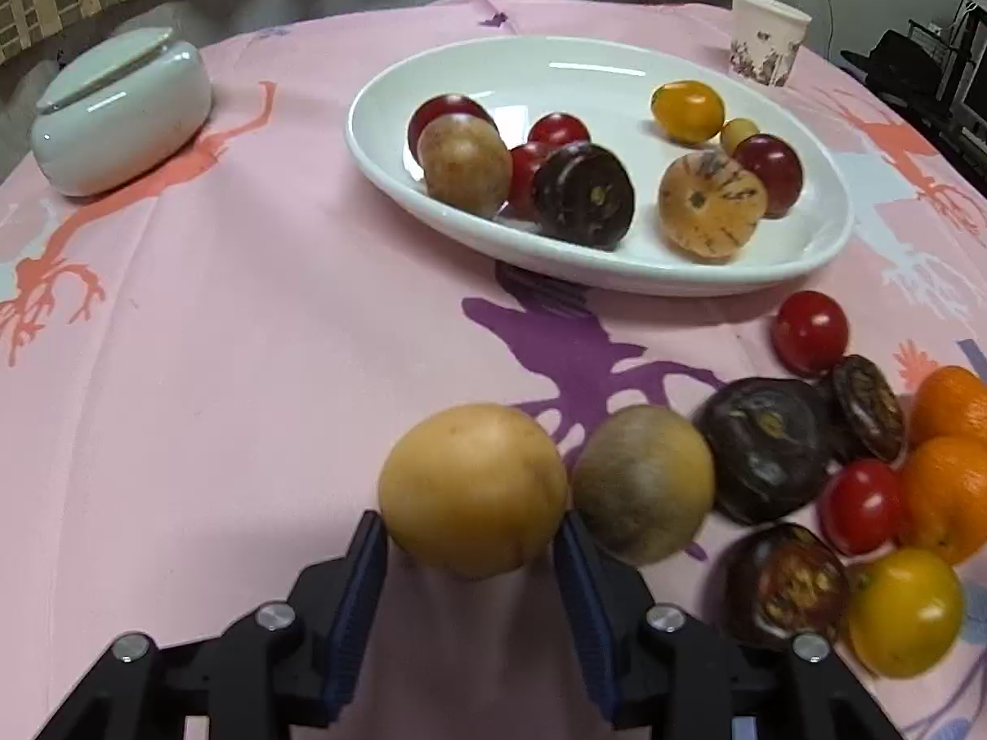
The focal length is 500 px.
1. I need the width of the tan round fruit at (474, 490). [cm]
Approximately 4.3cm
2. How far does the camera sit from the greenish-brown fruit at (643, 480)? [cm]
Approximately 10.9cm
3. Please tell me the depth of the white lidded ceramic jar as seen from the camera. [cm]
Approximately 21.3cm
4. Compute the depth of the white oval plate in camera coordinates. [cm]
Approximately 15.5cm
